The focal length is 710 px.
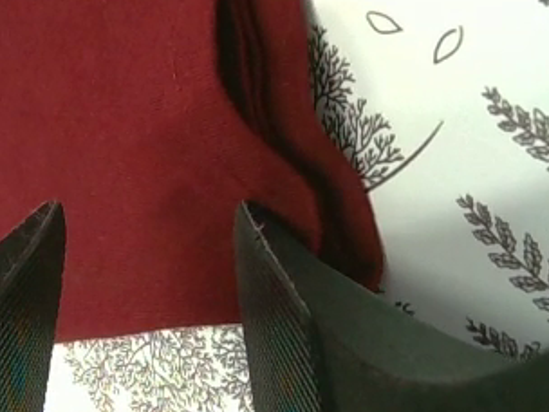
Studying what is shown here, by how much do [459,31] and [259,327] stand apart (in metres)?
0.056

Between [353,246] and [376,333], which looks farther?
[353,246]

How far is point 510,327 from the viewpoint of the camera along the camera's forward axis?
12.1 cm

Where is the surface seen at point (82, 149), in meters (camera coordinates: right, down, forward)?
(-0.051, -0.015, 0.185)

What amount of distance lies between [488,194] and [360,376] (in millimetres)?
59

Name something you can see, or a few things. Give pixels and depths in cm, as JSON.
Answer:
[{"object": "maroon hem", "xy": [29, 9], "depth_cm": 18.6}]

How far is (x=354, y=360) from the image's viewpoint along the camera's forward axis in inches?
2.90

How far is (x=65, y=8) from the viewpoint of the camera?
174 mm

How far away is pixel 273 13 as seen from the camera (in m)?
0.133

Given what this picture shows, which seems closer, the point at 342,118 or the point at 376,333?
the point at 376,333

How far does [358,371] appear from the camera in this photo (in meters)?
0.068

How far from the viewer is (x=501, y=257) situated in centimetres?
11.8

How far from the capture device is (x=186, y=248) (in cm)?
16.7

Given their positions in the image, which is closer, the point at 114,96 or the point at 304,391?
the point at 304,391

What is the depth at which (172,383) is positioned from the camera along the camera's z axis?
0.631ft

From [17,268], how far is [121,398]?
123mm

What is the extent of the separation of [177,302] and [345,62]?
7.8 cm

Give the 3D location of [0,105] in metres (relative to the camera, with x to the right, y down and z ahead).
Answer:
(-0.086, -0.031, 0.212)
